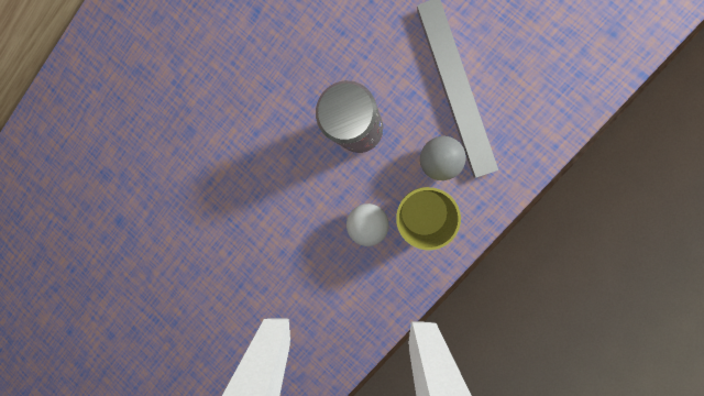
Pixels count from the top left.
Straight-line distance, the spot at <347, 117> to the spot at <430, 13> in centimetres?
20.7 cm.
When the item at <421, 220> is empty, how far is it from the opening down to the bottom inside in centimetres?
7.6 cm.
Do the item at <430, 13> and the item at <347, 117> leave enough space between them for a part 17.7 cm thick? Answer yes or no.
No.
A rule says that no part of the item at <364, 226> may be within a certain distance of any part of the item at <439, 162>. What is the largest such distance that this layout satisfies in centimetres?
7.3 cm.
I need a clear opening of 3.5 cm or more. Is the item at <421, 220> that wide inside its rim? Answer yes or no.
Yes.
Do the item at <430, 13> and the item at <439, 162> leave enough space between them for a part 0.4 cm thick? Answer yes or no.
Yes.
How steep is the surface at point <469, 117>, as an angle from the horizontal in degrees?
0 degrees.
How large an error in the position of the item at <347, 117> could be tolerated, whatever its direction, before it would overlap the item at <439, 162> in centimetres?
5.7 cm.
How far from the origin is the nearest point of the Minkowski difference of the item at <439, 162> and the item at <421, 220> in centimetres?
1.2 cm.
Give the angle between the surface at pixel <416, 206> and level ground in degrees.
0 degrees.
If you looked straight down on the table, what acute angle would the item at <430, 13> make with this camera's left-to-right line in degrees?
71 degrees.
